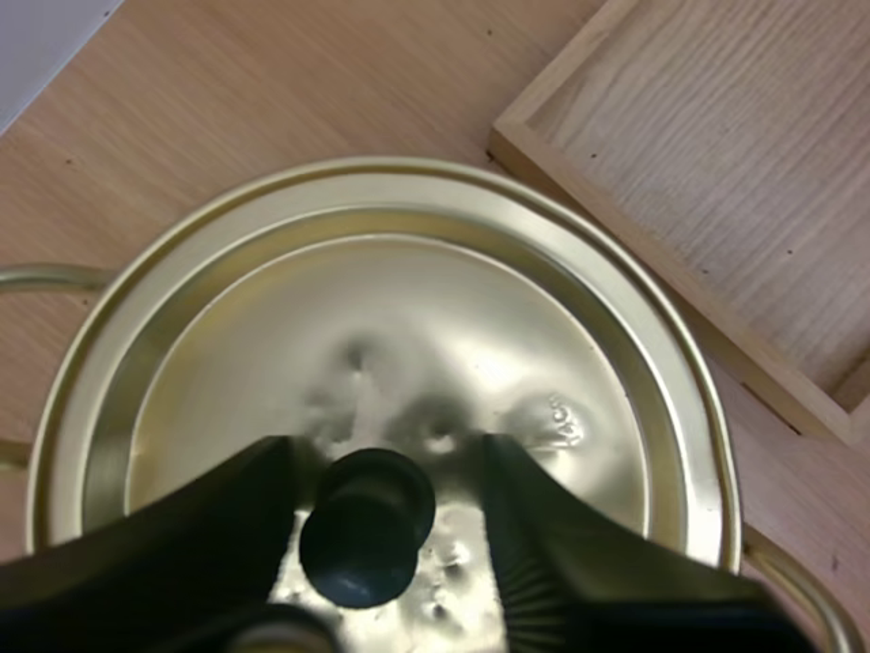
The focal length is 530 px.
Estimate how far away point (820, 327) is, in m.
0.19
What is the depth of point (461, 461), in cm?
13.3
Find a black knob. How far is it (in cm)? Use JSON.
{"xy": [367, 528], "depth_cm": 10.4}
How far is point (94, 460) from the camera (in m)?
0.13
